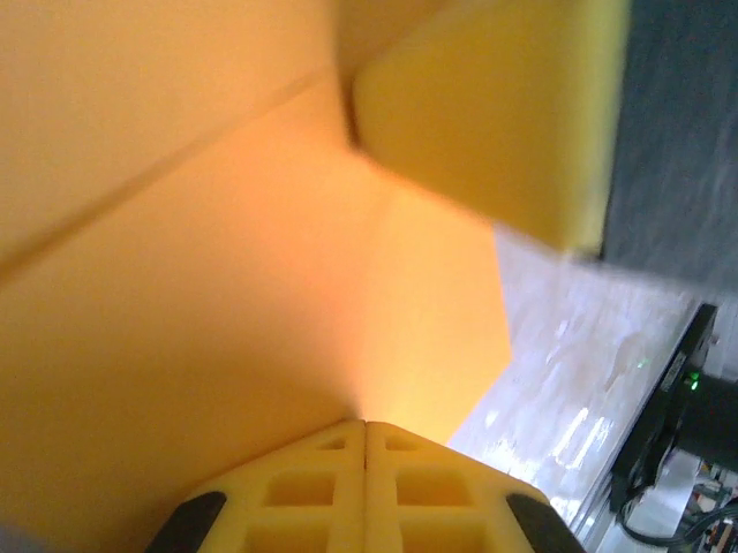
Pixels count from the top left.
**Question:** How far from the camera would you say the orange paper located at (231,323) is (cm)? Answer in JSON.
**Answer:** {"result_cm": 6.7}

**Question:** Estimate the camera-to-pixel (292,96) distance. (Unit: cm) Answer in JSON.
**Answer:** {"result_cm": 6.5}

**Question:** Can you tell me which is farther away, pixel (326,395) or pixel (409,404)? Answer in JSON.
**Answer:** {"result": "pixel (409,404)"}

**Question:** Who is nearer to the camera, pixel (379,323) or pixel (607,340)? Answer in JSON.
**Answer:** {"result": "pixel (379,323)"}

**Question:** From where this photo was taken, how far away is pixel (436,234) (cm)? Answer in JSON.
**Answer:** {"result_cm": 9.6}

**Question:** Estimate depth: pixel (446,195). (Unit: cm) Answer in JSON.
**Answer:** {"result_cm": 6.5}

